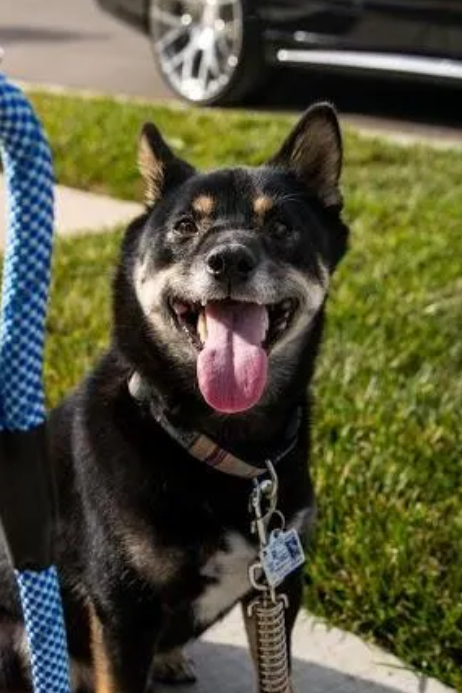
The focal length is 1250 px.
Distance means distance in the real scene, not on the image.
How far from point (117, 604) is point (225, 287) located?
599 millimetres

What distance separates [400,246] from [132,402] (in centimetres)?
267

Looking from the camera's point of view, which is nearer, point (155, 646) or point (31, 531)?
point (31, 531)

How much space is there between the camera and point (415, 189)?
5567 mm

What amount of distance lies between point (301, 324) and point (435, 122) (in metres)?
5.15

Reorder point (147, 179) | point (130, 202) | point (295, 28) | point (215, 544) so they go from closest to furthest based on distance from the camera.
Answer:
point (215, 544) < point (147, 179) < point (130, 202) < point (295, 28)

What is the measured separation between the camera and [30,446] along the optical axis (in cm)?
131

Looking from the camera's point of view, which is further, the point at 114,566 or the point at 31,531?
the point at 114,566

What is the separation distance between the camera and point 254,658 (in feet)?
8.11

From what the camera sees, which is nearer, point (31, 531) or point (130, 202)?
point (31, 531)

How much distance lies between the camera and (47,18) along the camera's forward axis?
13.1 meters

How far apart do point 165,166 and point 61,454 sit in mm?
621

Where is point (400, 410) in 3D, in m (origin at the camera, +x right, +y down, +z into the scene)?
(0.47, 0.18, 3.52)

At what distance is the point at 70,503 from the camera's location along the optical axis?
2.41 metres

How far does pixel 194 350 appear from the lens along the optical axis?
7.56ft

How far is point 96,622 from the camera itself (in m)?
2.28

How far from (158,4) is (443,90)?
1849 mm

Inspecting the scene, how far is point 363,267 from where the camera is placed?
464cm

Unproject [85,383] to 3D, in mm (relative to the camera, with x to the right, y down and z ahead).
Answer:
(-296, 75, 2531)

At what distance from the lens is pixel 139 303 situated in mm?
2399

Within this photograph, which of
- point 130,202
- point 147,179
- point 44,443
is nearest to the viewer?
point 44,443

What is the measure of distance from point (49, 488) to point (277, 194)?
126 centimetres

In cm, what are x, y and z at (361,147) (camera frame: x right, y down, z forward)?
(64, -98, 630)
